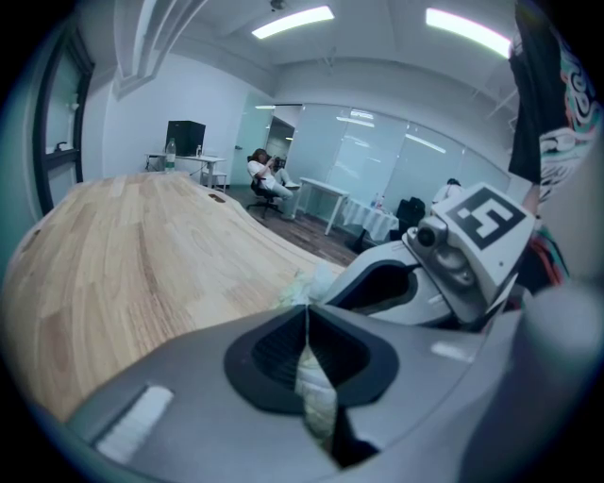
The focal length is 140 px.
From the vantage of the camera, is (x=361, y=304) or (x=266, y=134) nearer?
(x=361, y=304)

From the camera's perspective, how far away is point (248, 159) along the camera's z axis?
233.9 cm

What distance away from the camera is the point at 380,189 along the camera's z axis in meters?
2.36

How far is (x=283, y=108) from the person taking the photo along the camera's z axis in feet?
9.82

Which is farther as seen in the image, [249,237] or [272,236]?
[272,236]

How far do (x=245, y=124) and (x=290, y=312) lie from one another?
3948 millimetres

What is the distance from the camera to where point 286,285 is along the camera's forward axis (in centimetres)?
24.5

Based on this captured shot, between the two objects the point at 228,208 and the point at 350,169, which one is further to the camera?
the point at 350,169

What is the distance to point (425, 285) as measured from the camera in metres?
0.10

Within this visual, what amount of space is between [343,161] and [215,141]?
2.66 m

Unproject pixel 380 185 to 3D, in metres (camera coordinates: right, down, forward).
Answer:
(1.409, -0.948, 2.338)

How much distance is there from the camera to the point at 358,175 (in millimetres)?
2498

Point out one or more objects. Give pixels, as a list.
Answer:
- crumpled pale wet wipe [317,395]

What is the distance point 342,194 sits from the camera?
2174mm

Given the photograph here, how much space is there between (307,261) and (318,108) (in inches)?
141.86

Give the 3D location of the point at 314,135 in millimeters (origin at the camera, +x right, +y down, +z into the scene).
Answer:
(236, -2196, 2681)

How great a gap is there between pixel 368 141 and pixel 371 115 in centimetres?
54.3

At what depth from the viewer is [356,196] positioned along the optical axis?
8.559 feet
